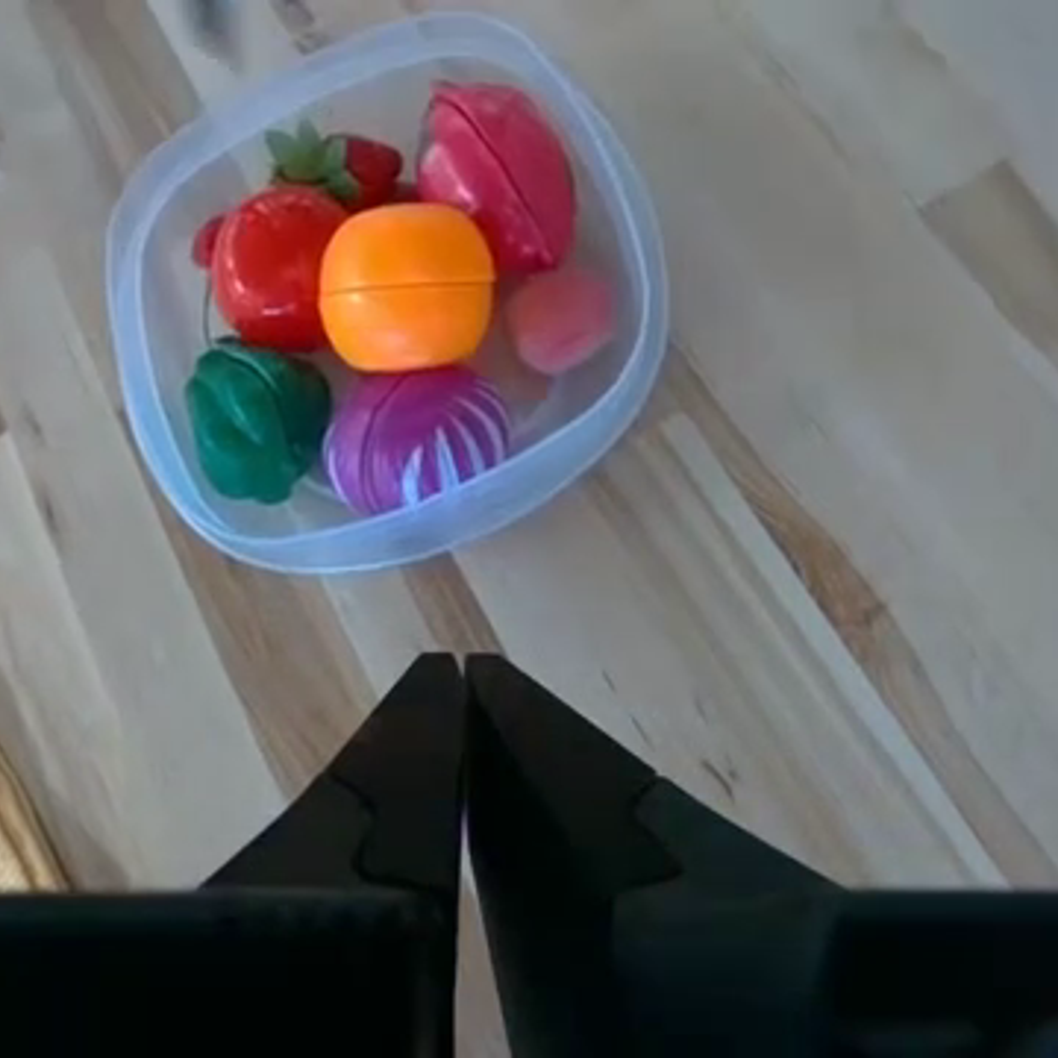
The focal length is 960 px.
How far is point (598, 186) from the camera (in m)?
0.300
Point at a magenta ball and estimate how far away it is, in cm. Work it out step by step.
Pixel: (418, 436)
Edge pixels: (324, 457), (506, 411)
Size in pixels = sqrt((506 - 324)**2 + (457 - 411)**2) = 188 px
Actual size ~ 5.7 cm
Depth = focal length * actual size / size in pixels = 960 * 5.7 / 188 = 29.1 cm
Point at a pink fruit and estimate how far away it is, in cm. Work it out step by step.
Pixel: (562, 307)
Edge pixels: (512, 341), (609, 293)
Size in pixels = sqrt((609 - 512)**2 + (341 - 293)**2) = 108 px
Actual size ~ 3.3 cm
Depth = focal length * actual size / size in pixels = 960 * 3.3 / 108 = 29.3 cm
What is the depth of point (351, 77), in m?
0.332
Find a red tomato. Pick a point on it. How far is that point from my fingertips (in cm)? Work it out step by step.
Where the fingertips would meet: at (478, 705), depth ~ 11.0 cm
Red tomato: at (280, 224), depth ~ 29.4 cm
Ahead = object depth - fingertip depth = 29.4 - 11.0 = 18.4 cm
Right of the fingertips ~ -4.4 cm
Down from the fingertips ~ -11.6 cm
Distance = sqrt(ahead**2 + right**2 + down**2) = sqrt(18.4**2 + (-4.4)**2 + (-11.6)**2) = 22.2 cm
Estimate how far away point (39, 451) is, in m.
0.336
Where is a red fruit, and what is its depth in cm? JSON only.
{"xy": [210, 230], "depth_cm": 32.1}
